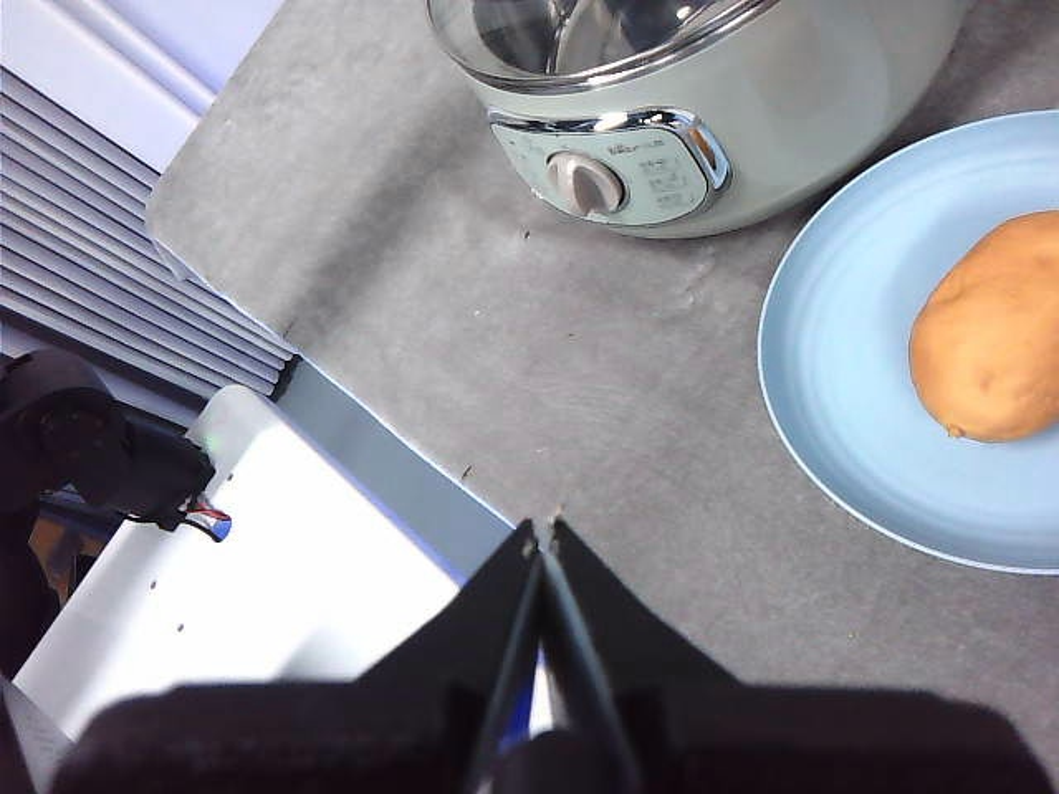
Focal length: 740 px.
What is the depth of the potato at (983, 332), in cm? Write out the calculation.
Real size ≈ 7.6 cm
Edge pixels: (983, 239), (983, 440)
Size in the image = 440 - 239 = 201 px
Distance from the camera = focal length × real size / size in the image = 740 × 7.6 / 201 = 28.0 cm
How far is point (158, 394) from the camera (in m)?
1.500
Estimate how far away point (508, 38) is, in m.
0.395
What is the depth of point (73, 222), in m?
1.260
